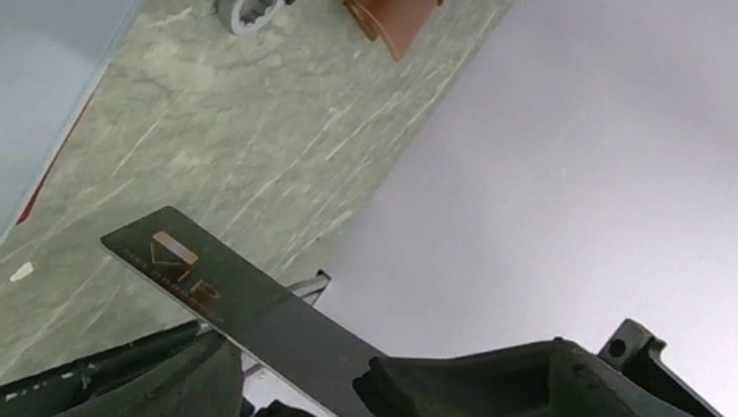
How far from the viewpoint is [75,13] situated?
179 mm

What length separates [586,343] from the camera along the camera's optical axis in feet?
2.201

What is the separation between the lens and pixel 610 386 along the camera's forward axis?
10.5cm

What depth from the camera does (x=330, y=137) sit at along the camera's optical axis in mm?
465

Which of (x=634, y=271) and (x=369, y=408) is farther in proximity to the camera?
(x=634, y=271)

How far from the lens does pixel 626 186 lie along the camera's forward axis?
25.94 inches

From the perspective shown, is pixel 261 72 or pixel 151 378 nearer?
pixel 151 378

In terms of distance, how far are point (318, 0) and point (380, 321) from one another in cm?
46.6

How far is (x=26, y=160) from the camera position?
0.197 m

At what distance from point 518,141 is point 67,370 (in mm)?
474

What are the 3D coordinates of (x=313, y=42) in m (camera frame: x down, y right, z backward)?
(-0.083, -0.027, -0.354)

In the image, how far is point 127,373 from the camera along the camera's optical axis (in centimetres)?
41.5

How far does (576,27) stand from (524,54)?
56mm

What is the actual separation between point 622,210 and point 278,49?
44.7 centimetres

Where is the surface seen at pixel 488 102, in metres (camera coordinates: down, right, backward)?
(-0.106, 0.121, -0.694)

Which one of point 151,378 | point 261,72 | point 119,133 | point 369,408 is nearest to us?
point 151,378

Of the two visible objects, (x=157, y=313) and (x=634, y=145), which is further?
(x=634, y=145)

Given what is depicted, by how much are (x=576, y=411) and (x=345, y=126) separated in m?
0.379

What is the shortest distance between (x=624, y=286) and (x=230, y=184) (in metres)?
0.437

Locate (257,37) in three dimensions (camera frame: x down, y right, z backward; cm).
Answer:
(-7.3, -4.7, -30.8)

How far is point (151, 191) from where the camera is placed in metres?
0.318

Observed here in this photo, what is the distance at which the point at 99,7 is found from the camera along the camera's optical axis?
0.600 feet

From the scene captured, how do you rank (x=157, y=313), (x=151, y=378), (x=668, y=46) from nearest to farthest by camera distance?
(x=151, y=378) < (x=157, y=313) < (x=668, y=46)
